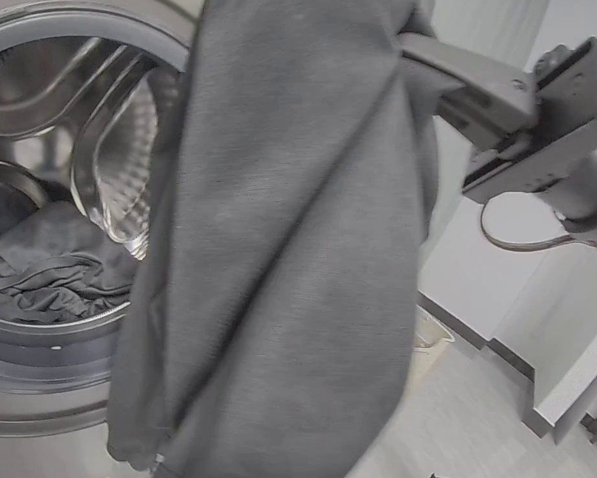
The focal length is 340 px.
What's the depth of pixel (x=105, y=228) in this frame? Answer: Approximately 53.0 cm
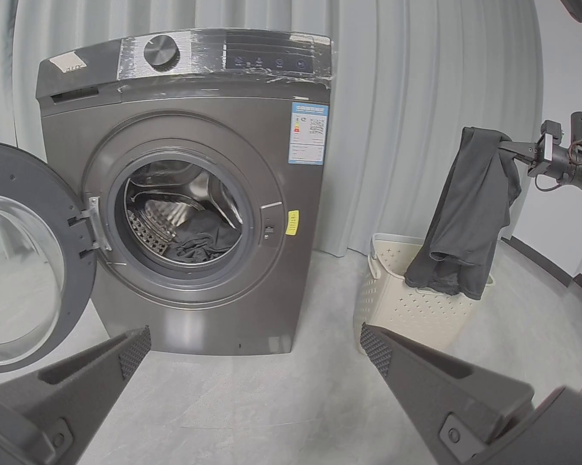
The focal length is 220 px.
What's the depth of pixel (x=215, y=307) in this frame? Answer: Approximately 53.4 cm
